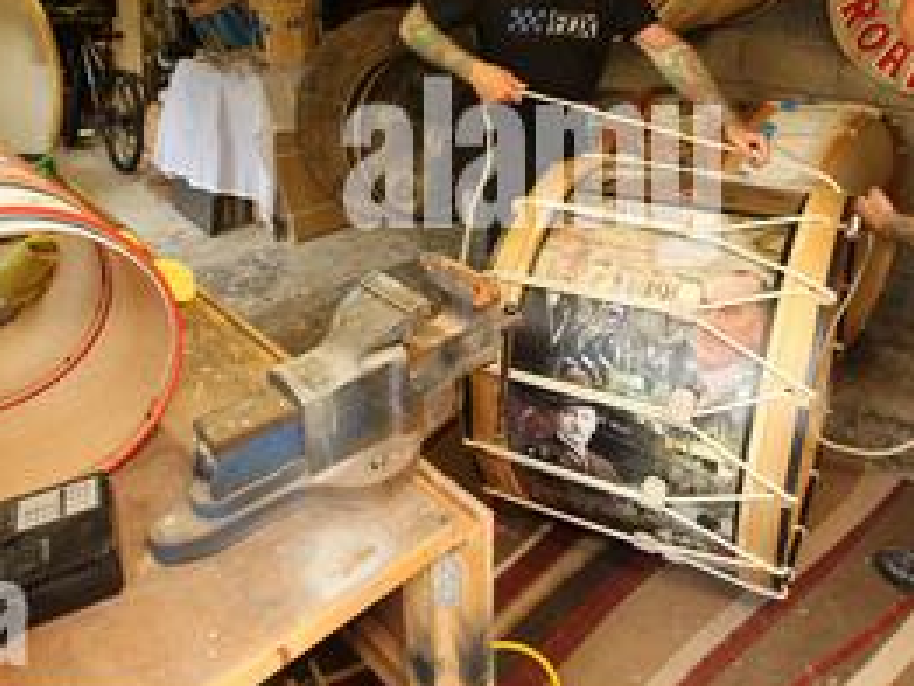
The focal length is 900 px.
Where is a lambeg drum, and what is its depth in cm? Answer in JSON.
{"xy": [684, 344], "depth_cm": 148.1}
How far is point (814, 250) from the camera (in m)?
1.486
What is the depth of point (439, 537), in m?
1.079
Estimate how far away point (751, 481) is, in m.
1.452
